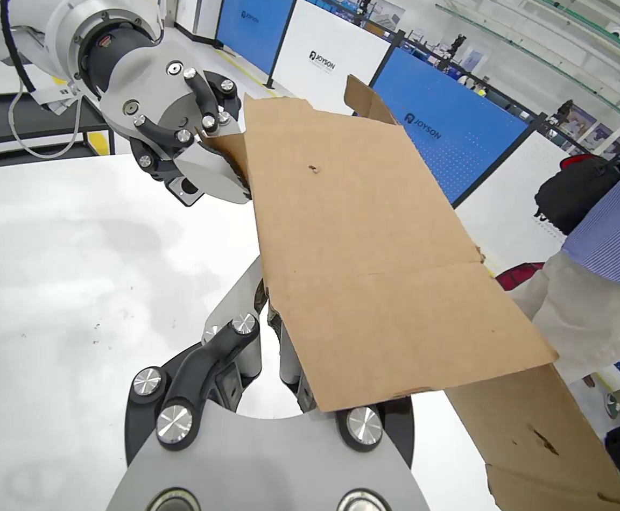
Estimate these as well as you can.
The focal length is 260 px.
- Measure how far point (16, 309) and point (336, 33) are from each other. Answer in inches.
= 136.0
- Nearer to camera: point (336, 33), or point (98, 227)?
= point (98, 227)
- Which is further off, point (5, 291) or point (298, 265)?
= point (5, 291)
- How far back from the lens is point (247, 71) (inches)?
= 126.8
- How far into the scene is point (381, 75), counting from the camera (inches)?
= 100.3
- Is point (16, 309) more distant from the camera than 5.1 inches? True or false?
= true
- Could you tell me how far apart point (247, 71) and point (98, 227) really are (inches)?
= 147.9
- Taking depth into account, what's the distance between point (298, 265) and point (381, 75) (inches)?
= 123.7
